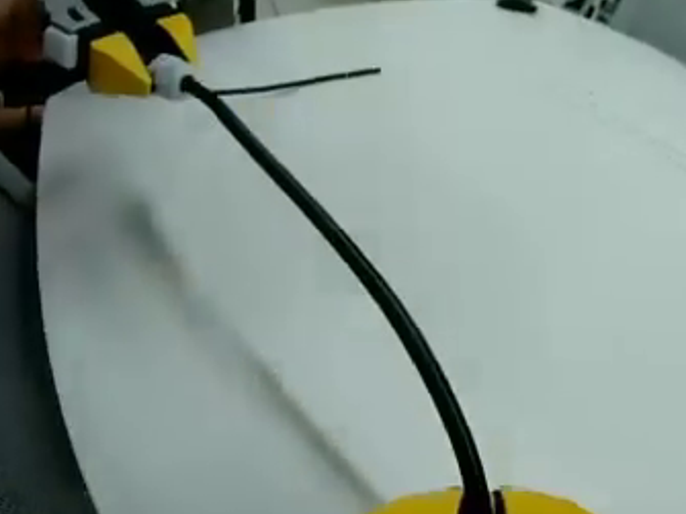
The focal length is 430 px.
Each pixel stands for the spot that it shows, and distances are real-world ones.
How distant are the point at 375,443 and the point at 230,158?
0.846 ft

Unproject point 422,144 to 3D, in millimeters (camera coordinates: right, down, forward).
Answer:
(64, -95, 351)

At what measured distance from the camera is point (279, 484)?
162 millimetres

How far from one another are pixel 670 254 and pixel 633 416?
0.15 metres

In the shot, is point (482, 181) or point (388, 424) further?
point (482, 181)

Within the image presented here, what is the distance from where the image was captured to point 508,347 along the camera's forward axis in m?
0.20

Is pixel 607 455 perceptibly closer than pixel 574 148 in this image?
Yes

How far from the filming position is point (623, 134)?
15.26 inches

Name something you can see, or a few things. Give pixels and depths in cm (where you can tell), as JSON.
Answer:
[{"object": "gland", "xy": [168, 80], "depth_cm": 19.2}, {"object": "cable", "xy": [345, 252]}]

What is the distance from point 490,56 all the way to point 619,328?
481mm

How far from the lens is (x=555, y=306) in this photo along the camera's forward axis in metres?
0.22

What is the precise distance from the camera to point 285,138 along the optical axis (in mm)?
365

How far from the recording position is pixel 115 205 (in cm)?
31.0

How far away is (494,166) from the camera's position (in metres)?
0.33

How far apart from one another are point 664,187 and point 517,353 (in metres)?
0.26

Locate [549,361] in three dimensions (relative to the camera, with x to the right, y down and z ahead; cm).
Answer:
(10.2, 5.3, 19.5)

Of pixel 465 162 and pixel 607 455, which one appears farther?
pixel 465 162

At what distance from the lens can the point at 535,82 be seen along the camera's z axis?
0.48 meters
